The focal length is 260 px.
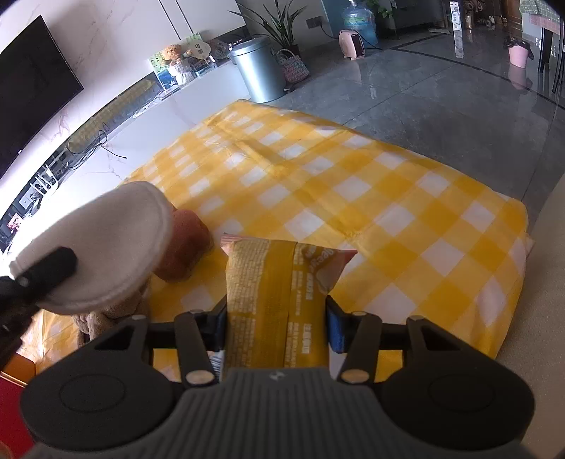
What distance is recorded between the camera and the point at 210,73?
52.61 inches

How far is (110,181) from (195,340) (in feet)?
5.50

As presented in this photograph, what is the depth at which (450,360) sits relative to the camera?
5.4 cm

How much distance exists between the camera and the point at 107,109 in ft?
4.33

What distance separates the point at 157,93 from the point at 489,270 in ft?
6.25

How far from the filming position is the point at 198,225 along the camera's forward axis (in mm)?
247

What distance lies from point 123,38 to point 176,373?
1.83 meters

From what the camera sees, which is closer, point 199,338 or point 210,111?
point 199,338

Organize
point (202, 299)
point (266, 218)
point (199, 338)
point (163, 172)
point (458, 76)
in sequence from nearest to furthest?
1. point (199, 338)
2. point (202, 299)
3. point (266, 218)
4. point (163, 172)
5. point (458, 76)

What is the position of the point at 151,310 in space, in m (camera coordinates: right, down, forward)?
(-0.125, 0.071, 0.234)

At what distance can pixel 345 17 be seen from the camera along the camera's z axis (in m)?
1.59

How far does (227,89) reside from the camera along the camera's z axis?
57.26 inches

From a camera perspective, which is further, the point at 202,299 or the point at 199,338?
the point at 202,299

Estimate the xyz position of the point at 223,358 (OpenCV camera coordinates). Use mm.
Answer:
(-23, 50, 101)

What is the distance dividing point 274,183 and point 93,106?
169.8 cm

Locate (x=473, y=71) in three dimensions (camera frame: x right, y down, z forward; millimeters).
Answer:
(1227, -1046, 1069)

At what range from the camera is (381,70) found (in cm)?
130.5

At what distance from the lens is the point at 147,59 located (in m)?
1.25

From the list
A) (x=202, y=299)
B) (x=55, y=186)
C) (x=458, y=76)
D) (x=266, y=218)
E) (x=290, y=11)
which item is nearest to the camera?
(x=202, y=299)

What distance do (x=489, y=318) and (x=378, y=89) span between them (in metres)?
1.37

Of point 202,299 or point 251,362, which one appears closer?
point 251,362

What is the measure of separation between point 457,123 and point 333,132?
2.981 feet

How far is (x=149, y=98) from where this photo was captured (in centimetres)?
144.9
